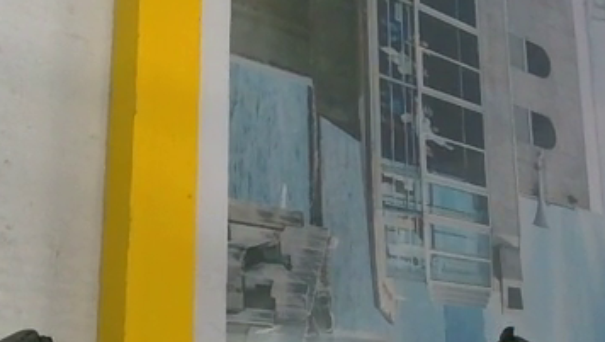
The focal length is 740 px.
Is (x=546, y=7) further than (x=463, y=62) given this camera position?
Yes

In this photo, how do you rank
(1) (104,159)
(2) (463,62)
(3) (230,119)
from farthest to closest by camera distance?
(2) (463,62), (3) (230,119), (1) (104,159)

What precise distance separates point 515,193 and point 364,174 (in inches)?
3.35

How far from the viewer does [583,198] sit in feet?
1.166

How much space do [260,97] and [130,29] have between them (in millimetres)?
51

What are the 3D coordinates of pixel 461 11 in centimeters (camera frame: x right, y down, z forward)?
(6.9, -6.8, 33.0)

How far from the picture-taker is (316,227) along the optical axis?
25.8 cm

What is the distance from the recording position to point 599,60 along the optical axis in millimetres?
394

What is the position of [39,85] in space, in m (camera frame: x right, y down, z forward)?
(-0.075, -0.024, 0.215)

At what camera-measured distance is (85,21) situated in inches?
9.05

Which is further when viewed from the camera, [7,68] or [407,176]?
[407,176]

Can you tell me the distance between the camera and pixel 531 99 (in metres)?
0.346

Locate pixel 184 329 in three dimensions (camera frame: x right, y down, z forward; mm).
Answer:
(-33, 45, 205)

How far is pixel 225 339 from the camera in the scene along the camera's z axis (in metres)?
0.223

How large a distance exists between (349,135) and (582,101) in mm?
158

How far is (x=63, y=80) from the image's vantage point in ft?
0.720

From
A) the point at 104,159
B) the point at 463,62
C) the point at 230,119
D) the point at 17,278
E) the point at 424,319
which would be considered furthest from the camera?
the point at 463,62

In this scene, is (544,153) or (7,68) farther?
(544,153)

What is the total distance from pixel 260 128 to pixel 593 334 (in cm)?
19.2

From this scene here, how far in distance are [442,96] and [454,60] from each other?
20 millimetres

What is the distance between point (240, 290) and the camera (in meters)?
0.232

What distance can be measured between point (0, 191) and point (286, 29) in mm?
117

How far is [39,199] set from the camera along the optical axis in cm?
20.5
